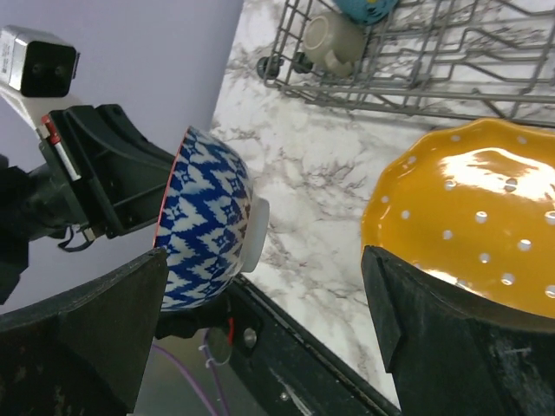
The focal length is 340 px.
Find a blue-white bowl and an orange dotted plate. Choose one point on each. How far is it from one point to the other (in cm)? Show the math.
Blue-white bowl: at (212, 221), depth ≈ 16.6 cm
Orange dotted plate: at (461, 207), depth ≈ 28.1 cm
Difference across the image ≈ 18.4 cm
Depth difference = 28.1 − 16.6 = 11.5 cm
Straight-line distance = √(difference across the image² + depth difference²) = √(18.4² + 11.5²) = 21.7 cm
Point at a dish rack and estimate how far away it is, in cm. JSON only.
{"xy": [463, 60], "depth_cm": 33.5}
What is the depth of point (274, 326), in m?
0.503
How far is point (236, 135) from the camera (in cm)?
63.9
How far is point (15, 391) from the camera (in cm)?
6.5
